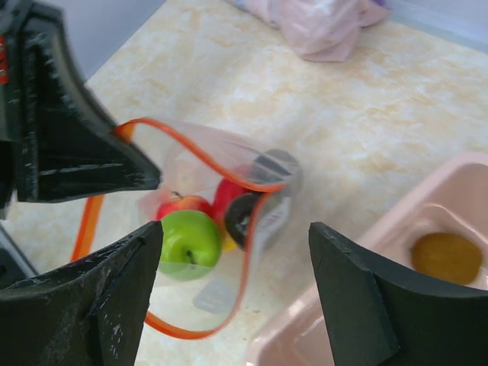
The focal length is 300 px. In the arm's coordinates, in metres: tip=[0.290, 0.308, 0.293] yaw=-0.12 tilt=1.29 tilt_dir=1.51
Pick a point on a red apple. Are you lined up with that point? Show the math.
Red apple: pixel (181, 202)
Spot straight below the gripper: (280, 283)
Gap right in the picture: about -0.114 m
Gap up in the picture: about 0.093 m
Picture right, in the arm's axes = (cos(yaw), sin(yaw)) = (cos(-0.12), sin(-0.12)) = (0.993, -0.120)
Picture up, in the arm's axes = (-sin(yaw), cos(yaw)) = (0.120, 0.993)
Move = gap right * picture right + gap up * picture up = -0.114 * (0.993, -0.120) + 0.093 * (0.120, 0.993) = (-0.102, 0.106) m
New position = tip + move = (0.290, 0.308) + (-0.102, 0.106) = (0.188, 0.414) m
Distance to move = sqrt((-0.102)^2 + 0.106^2) = 0.147 m
Lined up (within 0.02 m)? 0.147 >= 0.02, so no
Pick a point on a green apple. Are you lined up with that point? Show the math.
Green apple: pixel (192, 242)
Spot straight below the gripper: (280, 283)
Gap right in the picture: about -0.079 m
Gap up in the picture: about 0.030 m
Picture right, in the arm's axes = (cos(yaw), sin(yaw)) = (cos(-0.12), sin(-0.12)) = (0.993, -0.120)
Picture up, in the arm's axes = (-sin(yaw), cos(yaw)) = (0.120, 0.993)
Move = gap right * picture right + gap up * picture up = -0.079 * (0.993, -0.120) + 0.030 * (0.120, 0.993) = (-0.075, 0.039) m
New position = tip + move = (0.290, 0.308) + (-0.075, 0.039) = (0.215, 0.347) m
Distance to move = sqrt((-0.075)^2 + 0.039^2) = 0.085 m
Lined up (within 0.02 m)? 0.085 >= 0.02, so no
